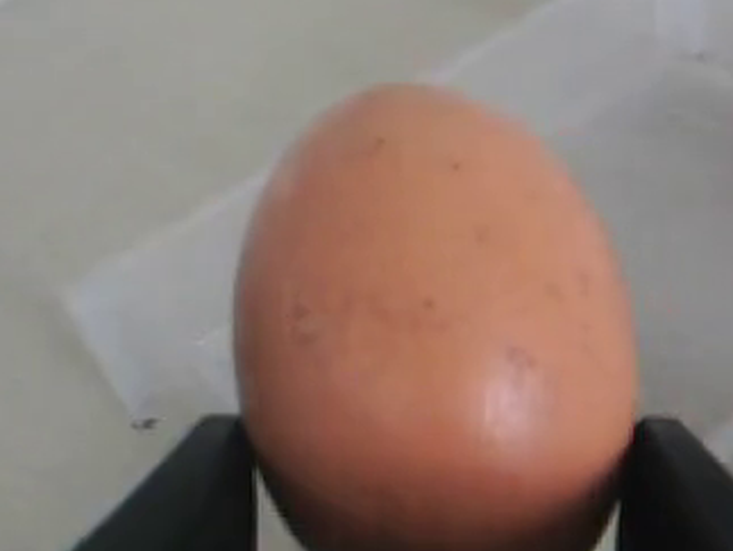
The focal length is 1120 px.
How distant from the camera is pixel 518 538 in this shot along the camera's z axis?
9.1 cm

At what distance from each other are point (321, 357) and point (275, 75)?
0.611 meters

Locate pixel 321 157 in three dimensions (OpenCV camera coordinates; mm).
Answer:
(-5, -12, 116)

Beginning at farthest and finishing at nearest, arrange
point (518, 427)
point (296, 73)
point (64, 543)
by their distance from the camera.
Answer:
point (296, 73), point (64, 543), point (518, 427)

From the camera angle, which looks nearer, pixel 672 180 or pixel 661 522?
pixel 661 522

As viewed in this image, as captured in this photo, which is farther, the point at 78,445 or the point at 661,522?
the point at 78,445

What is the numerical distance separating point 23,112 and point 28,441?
0.324 meters

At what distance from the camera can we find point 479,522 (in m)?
0.094

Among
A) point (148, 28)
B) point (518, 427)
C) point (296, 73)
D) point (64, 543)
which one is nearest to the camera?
point (518, 427)

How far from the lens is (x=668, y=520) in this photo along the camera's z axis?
0.335 feet

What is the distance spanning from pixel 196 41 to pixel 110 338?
35.1 cm

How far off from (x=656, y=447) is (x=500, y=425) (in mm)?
20

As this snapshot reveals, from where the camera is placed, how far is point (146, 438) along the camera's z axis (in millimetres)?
473

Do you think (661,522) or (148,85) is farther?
(148,85)

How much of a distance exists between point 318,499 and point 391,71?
0.576 m

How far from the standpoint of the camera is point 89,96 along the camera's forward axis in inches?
29.29

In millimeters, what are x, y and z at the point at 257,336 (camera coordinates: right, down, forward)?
(-11, 6, 111)

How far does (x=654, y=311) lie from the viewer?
0.447 meters

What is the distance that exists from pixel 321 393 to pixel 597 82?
0.498 metres

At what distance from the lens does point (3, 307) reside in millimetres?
575

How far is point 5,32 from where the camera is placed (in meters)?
0.872

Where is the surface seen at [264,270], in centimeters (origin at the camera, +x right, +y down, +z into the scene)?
(-1.0, -0.1, 11.3)

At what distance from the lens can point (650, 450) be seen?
0.369 ft
